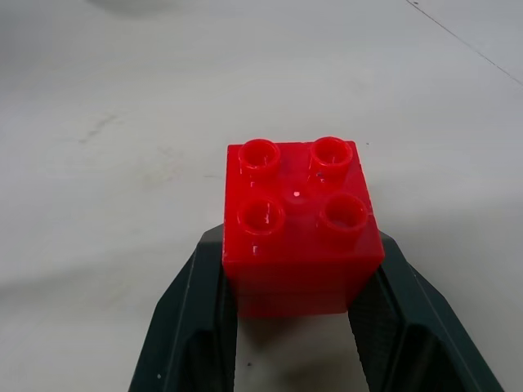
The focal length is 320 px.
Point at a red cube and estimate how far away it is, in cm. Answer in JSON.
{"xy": [304, 249], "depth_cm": 6.4}
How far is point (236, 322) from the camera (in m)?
0.08
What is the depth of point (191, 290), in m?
0.06
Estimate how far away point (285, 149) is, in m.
0.08
